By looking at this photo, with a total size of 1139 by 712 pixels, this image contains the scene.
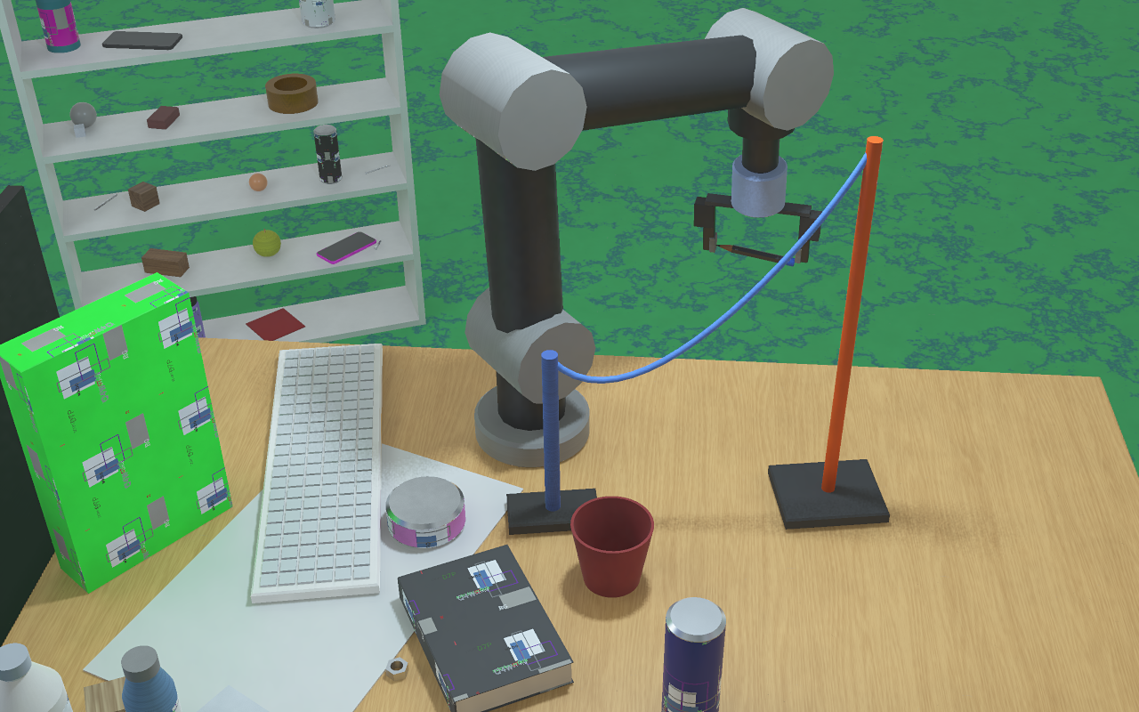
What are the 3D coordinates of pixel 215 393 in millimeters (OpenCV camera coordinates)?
(-439, 47, 1681)

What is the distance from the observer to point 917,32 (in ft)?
16.38

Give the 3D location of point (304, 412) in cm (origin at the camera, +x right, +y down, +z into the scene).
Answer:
(-31.6, 6.7, 161.8)

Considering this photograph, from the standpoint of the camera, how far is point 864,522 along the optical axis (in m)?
1.47

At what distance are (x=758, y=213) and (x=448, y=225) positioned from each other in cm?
235.0

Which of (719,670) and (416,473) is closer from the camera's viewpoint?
(719,670)

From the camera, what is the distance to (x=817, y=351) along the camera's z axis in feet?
11.02

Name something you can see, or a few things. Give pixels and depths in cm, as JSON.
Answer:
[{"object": "keyboard", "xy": [322, 477], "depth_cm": 152.6}, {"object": "can", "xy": [693, 656], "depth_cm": 118.3}]

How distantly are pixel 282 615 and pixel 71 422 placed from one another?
0.28 m

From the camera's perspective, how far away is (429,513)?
144.5cm

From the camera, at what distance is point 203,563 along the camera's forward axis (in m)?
1.44

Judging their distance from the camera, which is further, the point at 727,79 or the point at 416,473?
the point at 416,473

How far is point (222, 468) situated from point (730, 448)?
576mm

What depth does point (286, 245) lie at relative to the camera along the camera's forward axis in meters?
3.39

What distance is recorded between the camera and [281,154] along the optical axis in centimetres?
424.9

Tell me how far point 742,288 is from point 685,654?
2.48 m

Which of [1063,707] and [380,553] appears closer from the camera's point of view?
[1063,707]

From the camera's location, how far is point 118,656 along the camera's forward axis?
4.371 feet
